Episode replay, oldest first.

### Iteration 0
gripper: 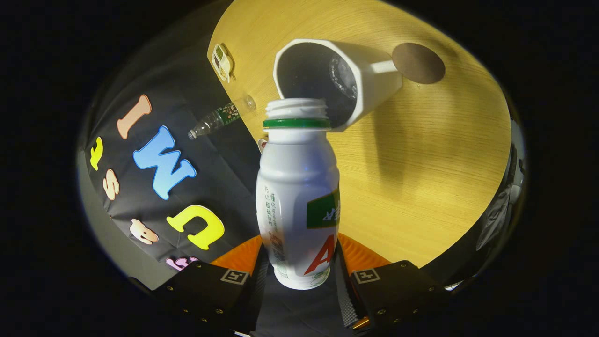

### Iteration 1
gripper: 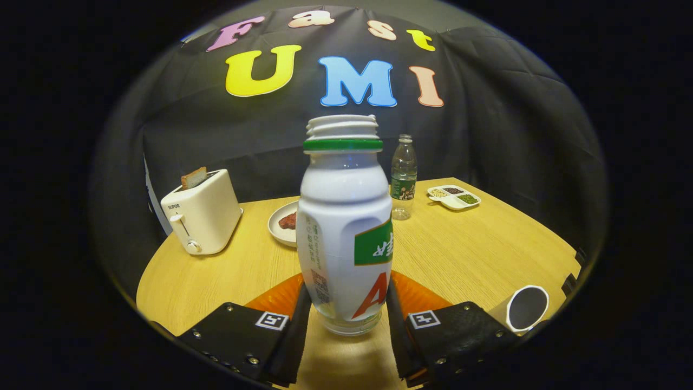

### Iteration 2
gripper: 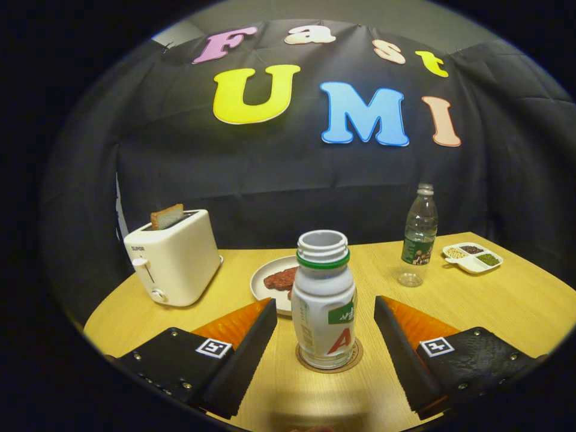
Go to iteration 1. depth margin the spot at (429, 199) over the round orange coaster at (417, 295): 41.3 cm
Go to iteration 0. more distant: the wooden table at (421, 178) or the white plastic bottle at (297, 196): the wooden table
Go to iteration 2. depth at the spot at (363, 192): 63.1 cm
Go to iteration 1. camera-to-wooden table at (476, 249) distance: 26.0 cm
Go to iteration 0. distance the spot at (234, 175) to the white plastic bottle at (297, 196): 77.0 cm
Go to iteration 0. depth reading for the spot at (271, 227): 8.6 cm
